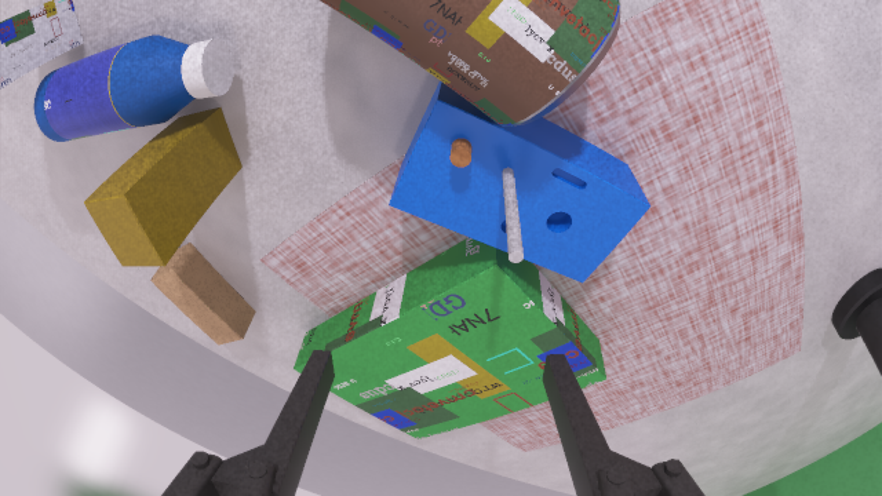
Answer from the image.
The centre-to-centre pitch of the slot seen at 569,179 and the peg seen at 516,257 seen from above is 3 cm.
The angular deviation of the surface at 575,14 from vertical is 60 deg.
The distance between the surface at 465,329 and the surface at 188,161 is 19 cm.
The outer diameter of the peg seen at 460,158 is 1 cm.
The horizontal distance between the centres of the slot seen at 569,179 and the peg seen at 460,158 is 5 cm.
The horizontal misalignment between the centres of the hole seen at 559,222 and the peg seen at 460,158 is 6 cm.
